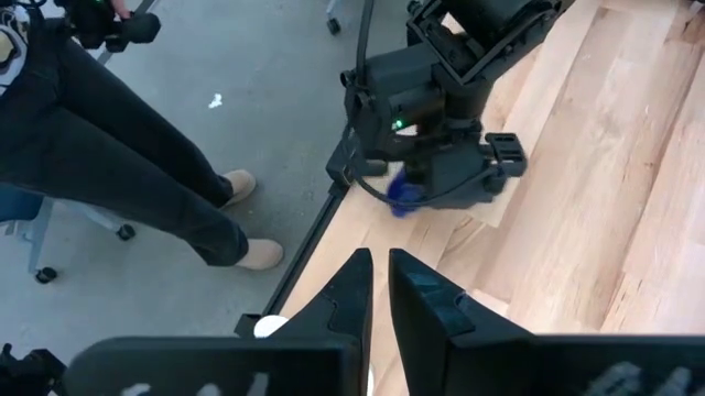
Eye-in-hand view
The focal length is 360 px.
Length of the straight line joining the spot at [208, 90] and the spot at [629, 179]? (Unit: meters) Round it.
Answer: 1.66 m
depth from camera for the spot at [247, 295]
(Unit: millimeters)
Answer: 1308 mm
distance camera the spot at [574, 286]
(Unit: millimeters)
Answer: 404 mm
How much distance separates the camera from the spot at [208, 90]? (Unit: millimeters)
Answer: 1659 mm
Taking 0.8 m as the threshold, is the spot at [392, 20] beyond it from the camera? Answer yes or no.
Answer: Yes
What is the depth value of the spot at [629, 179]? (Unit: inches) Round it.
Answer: 17 in
